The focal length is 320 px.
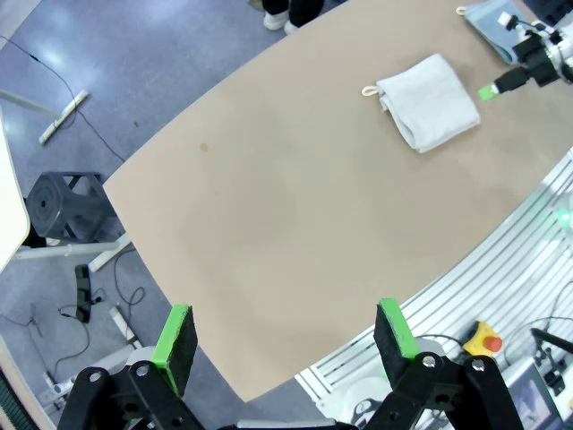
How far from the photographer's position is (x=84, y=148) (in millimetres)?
1710

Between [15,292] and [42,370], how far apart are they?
62.2 cm

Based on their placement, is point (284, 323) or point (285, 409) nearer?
point (284, 323)

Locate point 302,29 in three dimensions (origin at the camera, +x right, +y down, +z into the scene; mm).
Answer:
(35, -432, 644)

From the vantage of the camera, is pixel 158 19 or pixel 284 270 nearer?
pixel 284 270

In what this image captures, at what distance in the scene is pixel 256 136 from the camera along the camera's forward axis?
647mm

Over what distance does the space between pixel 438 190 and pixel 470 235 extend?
4.50 inches

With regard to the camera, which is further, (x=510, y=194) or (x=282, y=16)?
(x=282, y=16)

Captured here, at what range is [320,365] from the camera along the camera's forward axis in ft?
2.471

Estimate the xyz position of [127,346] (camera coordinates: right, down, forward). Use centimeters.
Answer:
(-86.3, 67.8, 153.3)

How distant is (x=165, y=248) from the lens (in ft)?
2.181

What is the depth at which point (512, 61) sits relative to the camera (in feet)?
1.808

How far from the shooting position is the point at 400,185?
60.8 centimetres

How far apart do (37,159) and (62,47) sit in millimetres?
894

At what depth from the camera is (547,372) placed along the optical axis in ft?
2.123

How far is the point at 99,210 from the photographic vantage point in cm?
150.7

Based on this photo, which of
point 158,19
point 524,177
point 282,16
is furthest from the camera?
point 158,19

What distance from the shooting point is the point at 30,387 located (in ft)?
5.876

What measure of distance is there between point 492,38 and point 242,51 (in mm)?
1348

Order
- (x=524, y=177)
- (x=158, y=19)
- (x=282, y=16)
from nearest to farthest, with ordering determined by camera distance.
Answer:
1. (x=524, y=177)
2. (x=282, y=16)
3. (x=158, y=19)

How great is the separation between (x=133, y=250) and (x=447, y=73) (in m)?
1.644

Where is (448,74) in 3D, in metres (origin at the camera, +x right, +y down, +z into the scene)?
(0.340, -0.306, 0.574)

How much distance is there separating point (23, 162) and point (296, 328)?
7.743 feet
